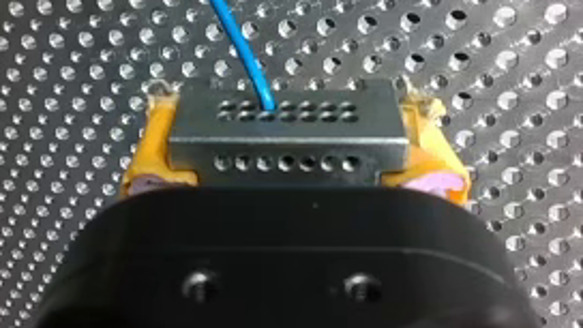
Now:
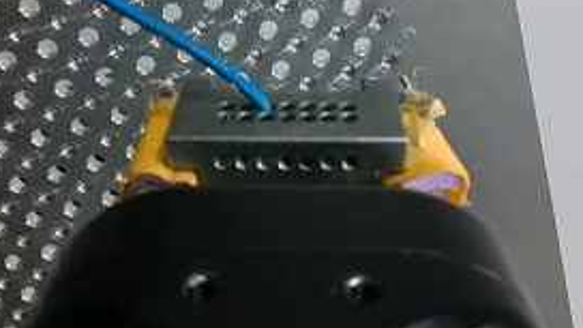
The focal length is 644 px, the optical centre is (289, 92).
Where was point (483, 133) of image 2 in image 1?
out of view
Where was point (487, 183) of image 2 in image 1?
out of view
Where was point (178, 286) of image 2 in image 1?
on the gripper
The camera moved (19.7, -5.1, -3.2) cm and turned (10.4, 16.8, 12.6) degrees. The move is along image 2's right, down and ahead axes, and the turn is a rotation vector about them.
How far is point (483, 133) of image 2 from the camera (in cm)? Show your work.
In image 1: out of view, so can't triangulate
Depth by eye: about 34.8 cm
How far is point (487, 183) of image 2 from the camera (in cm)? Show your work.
In image 1: out of view, so can't triangulate
Depth by eye: about 35.8 cm
